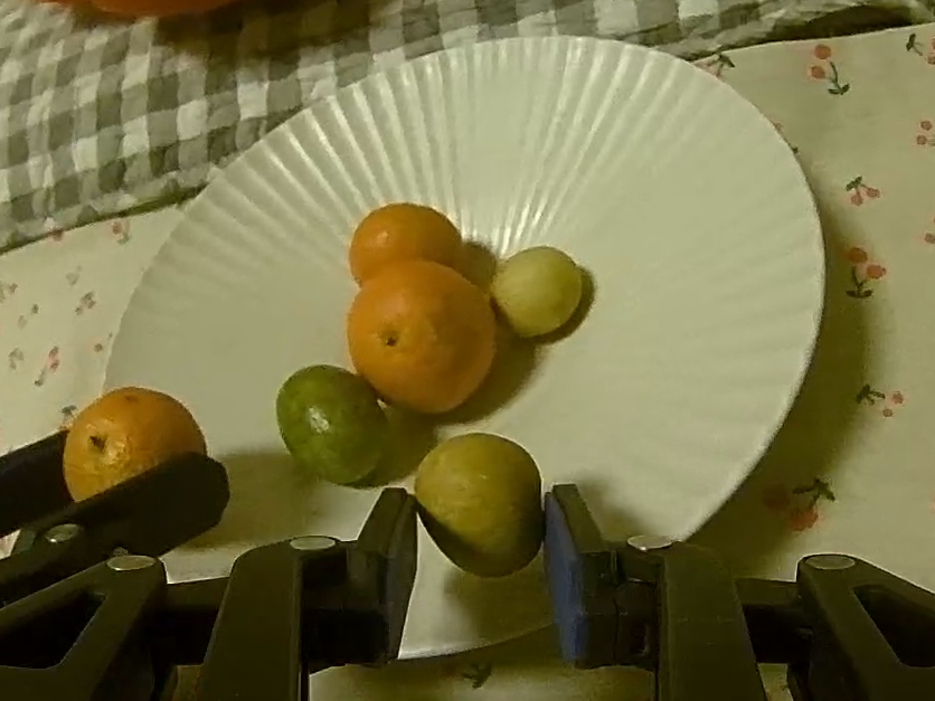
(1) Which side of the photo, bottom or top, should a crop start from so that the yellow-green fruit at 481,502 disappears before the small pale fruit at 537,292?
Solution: bottom
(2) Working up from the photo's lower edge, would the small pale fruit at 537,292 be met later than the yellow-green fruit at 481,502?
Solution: yes
